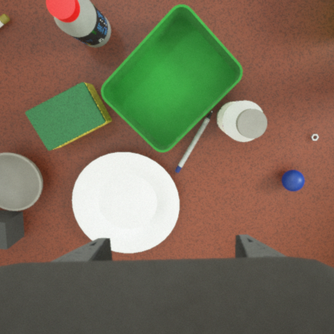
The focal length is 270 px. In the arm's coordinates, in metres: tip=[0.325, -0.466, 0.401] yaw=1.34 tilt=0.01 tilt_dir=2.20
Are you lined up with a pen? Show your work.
Pen: at (193, 142)
Going straight down, the gripper lands at: (185, 148)
Error right in the image ≈ 0.012 m
Error up in the image ≈ 0.009 m
Image right, in the arm's axes = (cos(yaw), sin(yaw)) = (cos(1.34), sin(1.34)) = (0.229, 0.973)
Image up, in the arm's axes = (-sin(yaw), cos(yaw)) = (-0.973, 0.229)
Move = error right × image right + error up × image up = 0.012 × (0.229, 0.973) + 0.009 × (-0.973, 0.229) = (-0.006, 0.014) m
New position = tip + move = (0.325, -0.466) + (-0.006, 0.014) = (0.319, -0.452) m
Distance to move = √((-0.006)² + 0.014²) = 0.015 m
Lined up (within 0.02 m)? 0.015 < 0.02, so yes
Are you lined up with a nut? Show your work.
Nut: at (312, 135)
Going straight down, the gripper lands at: (185, 148)
Error right in the image ≈ 0.195 m
Error up in the image ≈ 0.016 m
Image right, in the arm's axes = (cos(yaw), sin(yaw)) = (cos(1.34), sin(1.34)) = (0.229, 0.973)
Image up, in the arm's axes = (-sin(yaw), cos(yaw)) = (-0.973, 0.229)
Move = error right × image right + error up × image up = 0.195 × (0.229, 0.973) + 0.016 × (-0.973, 0.229) = (0.029, 0.193) m
New position = tip + move = (0.325, -0.466) + (0.029, 0.193) = (0.354, -0.273) m
Distance to move = √(0.029² + 0.193²) = 0.195 m
Lined up (within 0.02 m)? 0.195 ≥ 0.02, so no
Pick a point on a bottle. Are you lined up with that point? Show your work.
Bottle: at (244, 122)
Going straight down, the gripper lands at: (185, 148)
Error right in the image ≈ 0.063 m
Error up in the image ≈ 0.047 m
Image right, in the arm's axes = (cos(yaw), sin(yaw)) = (cos(1.34), sin(1.34)) = (0.229, 0.973)
Image up, in the arm's axes = (-sin(yaw), cos(yaw)) = (-0.973, 0.229)
Move = error right × image right + error up × image up = 0.063 × (0.229, 0.973) + 0.047 × (-0.973, 0.229) = (-0.031, 0.072) m
New position = tip + move = (0.325, -0.466) + (-0.031, 0.072) = (0.294, -0.394) m
Distance to move = √((-0.031)² + 0.072²) = 0.078 m
Lined up (within 0.02 m)? 0.078 ≥ 0.02, so no
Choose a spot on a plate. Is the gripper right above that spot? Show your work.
Plate: at (126, 202)
Going straight down, the gripper lands at: (185, 148)
Error right in the image ≈ -0.097 m
Error up in the image ≈ -0.084 m
Image right, in the arm's axes = (cos(yaw), sin(yaw)) = (cos(1.34), sin(1.34)) = (0.229, 0.973)
Image up, in the arm's axes = (-sin(yaw), cos(yaw)) = (-0.973, 0.229)
Move = error right × image right + error up × image up = -0.097 × (0.229, 0.973) + (-0.084) × (-0.973, 0.229) = (0.060, -0.114) m
New position = tip + move = (0.325, -0.466) + (0.060, -0.114) = (0.385, -0.580) m
Distance to move = √(0.060² + (-0.114)²) = 0.129 m
Lined up (within 0.02 m)? 0.129 ≥ 0.02, so no
